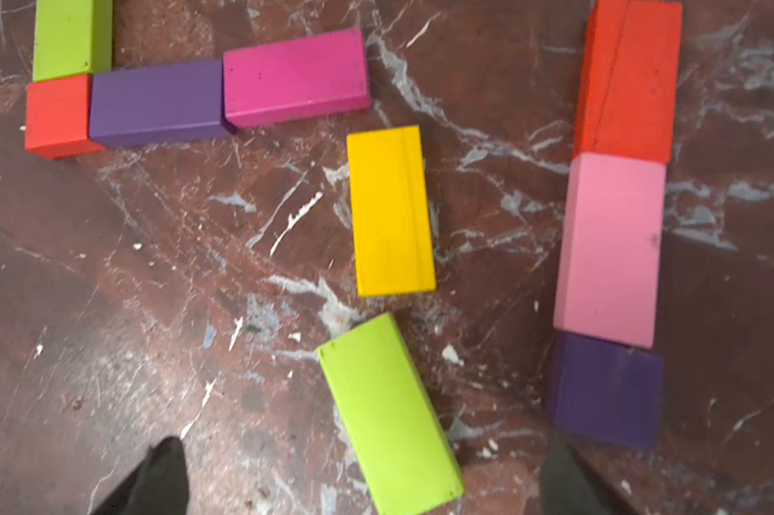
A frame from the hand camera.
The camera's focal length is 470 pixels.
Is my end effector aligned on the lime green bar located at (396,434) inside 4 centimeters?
No
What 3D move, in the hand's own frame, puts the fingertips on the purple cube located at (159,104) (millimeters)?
You'd move 87 millimeters left, 28 millimeters up and 132 millimeters forward.
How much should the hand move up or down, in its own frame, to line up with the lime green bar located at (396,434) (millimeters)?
Shift 56 millimeters down.
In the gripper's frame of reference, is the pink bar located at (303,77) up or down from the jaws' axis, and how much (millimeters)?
In the tool frame, the vertical correction needed to align with the pink bar located at (303,77) is 39 millimeters up.
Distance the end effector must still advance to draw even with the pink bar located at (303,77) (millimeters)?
It's 130 millimeters.
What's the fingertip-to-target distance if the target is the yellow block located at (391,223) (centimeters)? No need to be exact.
It measures 9 centimeters.
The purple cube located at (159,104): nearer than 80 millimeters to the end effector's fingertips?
No
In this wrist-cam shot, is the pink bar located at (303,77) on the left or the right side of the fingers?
The answer is left.
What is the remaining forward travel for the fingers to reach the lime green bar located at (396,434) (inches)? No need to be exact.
Approx. 2 inches.
